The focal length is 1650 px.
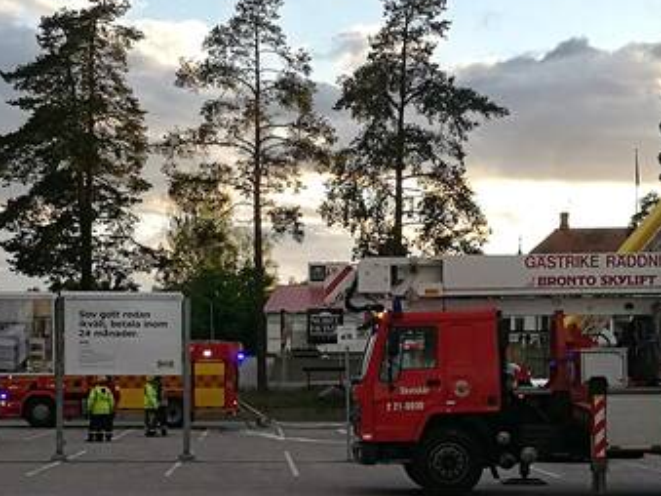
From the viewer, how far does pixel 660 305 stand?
80.1 ft

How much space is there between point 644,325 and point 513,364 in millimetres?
2557

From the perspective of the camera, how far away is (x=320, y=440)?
4307cm

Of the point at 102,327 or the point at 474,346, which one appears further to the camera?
the point at 102,327

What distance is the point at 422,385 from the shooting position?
23.0 meters

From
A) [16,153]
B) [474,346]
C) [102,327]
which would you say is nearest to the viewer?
[474,346]

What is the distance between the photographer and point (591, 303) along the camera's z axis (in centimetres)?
2445

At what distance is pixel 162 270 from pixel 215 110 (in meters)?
7.64

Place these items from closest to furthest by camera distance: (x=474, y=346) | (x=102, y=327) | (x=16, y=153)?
(x=474, y=346) → (x=102, y=327) → (x=16, y=153)

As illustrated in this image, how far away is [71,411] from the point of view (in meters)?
50.9

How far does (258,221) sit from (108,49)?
9.80m

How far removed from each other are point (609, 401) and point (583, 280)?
2.71 meters

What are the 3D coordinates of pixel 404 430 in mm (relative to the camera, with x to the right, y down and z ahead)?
(1041, 2545, 22997)

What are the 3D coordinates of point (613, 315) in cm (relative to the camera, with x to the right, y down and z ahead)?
(426, 102, 2457)

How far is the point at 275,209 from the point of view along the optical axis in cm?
6123

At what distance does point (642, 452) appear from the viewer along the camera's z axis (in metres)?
22.5

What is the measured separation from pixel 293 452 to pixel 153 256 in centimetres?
2854

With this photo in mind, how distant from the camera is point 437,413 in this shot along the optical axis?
2294 cm

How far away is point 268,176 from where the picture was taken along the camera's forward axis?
6130 centimetres

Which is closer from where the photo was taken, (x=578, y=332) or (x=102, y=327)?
(x=578, y=332)

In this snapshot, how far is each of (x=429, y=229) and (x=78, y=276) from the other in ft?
44.8

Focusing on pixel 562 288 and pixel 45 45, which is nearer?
pixel 562 288

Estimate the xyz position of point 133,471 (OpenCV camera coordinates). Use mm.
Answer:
(-3378, 3853, 28803)
